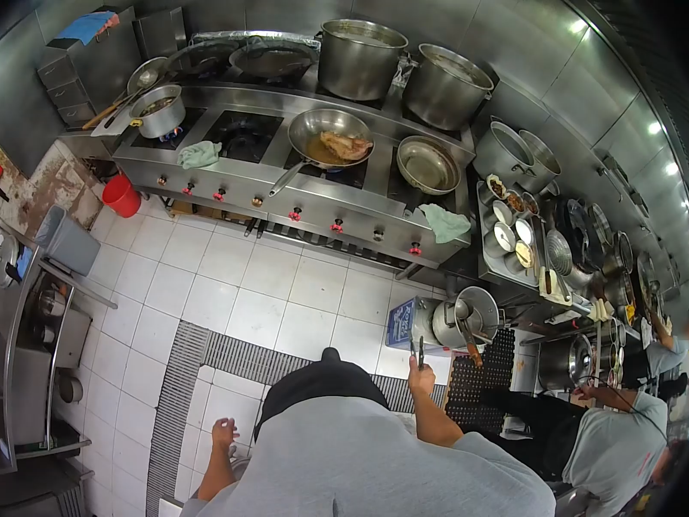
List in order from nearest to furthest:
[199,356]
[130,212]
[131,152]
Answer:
[131,152], [199,356], [130,212]

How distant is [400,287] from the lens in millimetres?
1717

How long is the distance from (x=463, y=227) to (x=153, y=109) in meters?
1.450

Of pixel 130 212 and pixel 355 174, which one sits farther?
pixel 130 212

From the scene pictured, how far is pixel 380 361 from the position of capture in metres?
1.484

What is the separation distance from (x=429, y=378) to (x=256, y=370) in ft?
3.472

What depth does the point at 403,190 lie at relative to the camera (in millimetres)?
1045

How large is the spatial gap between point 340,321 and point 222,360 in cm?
73.9

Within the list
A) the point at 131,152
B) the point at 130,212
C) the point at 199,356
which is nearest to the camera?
the point at 131,152

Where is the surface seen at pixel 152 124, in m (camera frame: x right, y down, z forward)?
(-0.800, -0.591, 0.799)

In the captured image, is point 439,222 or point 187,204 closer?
point 439,222

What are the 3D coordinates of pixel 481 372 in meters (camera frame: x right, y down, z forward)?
(0.999, 0.789, 1.579)

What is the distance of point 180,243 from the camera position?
152.4 centimetres

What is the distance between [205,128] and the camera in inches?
38.25

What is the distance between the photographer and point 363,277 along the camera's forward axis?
167.0 cm

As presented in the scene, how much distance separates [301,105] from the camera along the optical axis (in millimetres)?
1115

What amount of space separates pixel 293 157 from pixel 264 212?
12.53 inches

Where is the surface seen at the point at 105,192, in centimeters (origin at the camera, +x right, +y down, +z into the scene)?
(-170.1, -51.4, 127.7)

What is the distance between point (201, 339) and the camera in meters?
1.343

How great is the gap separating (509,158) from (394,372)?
1.293m

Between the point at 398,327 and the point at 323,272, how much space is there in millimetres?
571

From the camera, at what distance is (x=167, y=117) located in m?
0.827

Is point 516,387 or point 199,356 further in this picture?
point 516,387
